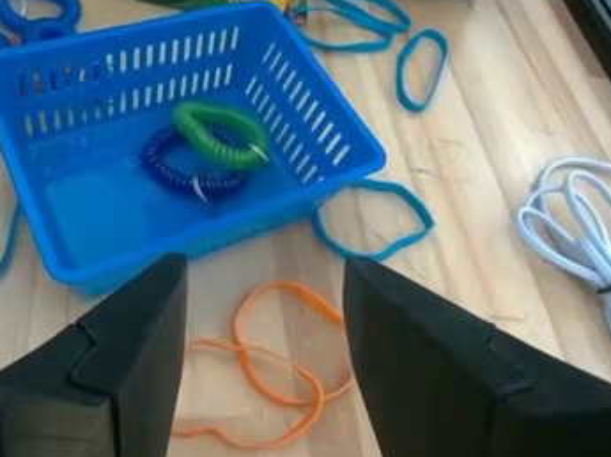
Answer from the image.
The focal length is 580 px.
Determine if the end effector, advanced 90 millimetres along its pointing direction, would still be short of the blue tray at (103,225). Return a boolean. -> true
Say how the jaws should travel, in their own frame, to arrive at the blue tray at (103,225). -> Shift 0.066 metres to the left, 0.061 metres down and 0.150 metres forward.
